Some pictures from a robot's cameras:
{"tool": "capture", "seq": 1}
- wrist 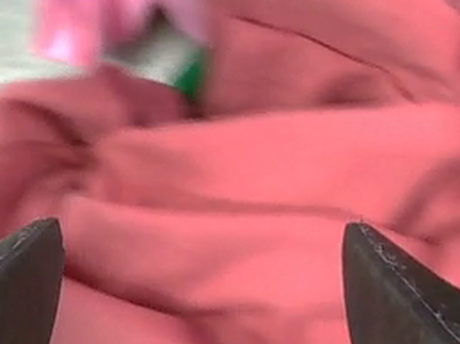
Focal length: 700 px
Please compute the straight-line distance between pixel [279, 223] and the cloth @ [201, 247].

3.1 cm

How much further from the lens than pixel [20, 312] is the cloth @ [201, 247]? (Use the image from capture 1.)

13.8 cm

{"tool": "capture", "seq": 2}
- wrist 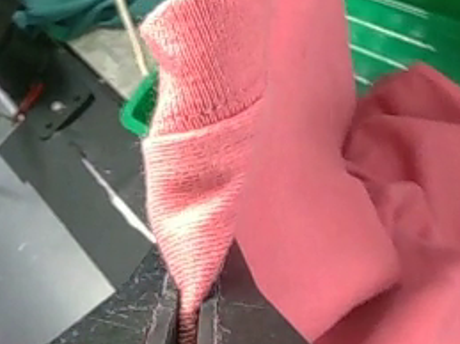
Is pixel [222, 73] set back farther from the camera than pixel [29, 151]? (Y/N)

N

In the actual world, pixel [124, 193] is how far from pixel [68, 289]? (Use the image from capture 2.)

10.1 cm

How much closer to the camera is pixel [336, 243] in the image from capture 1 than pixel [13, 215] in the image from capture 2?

44.4 cm

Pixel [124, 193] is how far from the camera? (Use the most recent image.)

65.6 cm

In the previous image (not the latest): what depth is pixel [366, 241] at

13.1 cm

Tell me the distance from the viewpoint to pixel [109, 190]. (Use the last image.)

66.4 cm

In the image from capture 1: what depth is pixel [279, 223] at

26.4 cm

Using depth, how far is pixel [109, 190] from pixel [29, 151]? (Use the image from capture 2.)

11.9 cm

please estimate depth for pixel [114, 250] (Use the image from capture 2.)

63.4 cm

